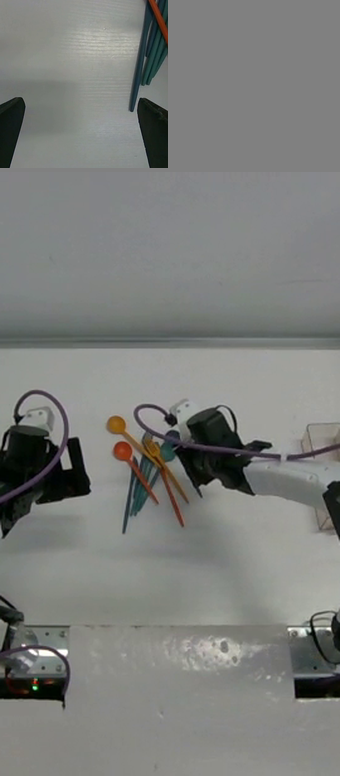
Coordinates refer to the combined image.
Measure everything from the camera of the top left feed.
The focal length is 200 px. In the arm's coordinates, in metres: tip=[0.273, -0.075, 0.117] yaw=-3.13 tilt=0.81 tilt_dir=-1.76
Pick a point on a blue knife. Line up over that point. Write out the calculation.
Blue knife: pixel (140, 56)
Spot straight below the gripper: (64, 83)
Offset right in the image ≈ 0.106 m
Offset up in the image ≈ 0.035 m
Image right, in the arm's axes = (cos(yaw), sin(yaw)) = (cos(-3.13), sin(-3.13)) = (-1.000, -0.012)
Image up, in the arm's axes = (-sin(yaw), cos(yaw)) = (0.012, -1.000)
Move = offset right × image right + offset up × image up = 0.106 × (-1.000, -0.012) + 0.035 × (0.012, -1.000) = (-0.106, -0.036) m
Target = tip + move = (0.273, -0.075) + (-0.106, -0.036) = (0.167, -0.111) m
Distance to move = √((-0.106)² + (-0.036)²) = 0.112 m
Already lined up (within 0.02 m)? 0.112 ≥ 0.02, so no
